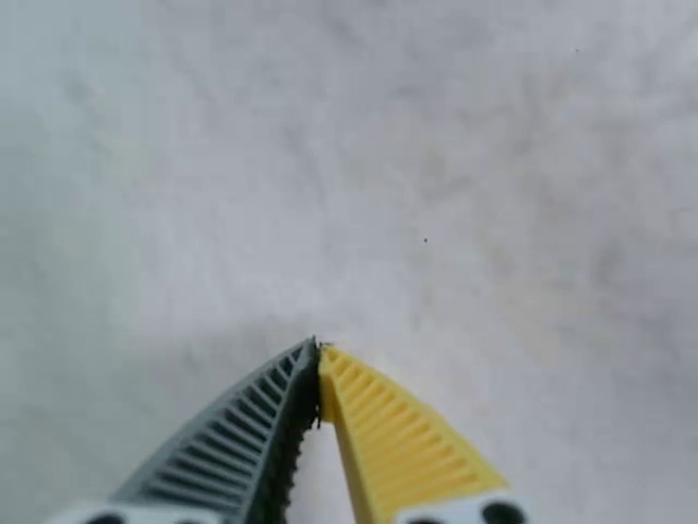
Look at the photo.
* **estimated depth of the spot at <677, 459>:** 13.5 centimeters
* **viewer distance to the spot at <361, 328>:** 14.6 centimeters
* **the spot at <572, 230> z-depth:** 14.9 centimeters
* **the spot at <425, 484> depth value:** 8.5 centimeters
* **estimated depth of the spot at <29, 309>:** 15.1 centimeters
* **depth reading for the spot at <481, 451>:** 13.7 centimeters
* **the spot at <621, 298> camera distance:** 14.4 centimeters
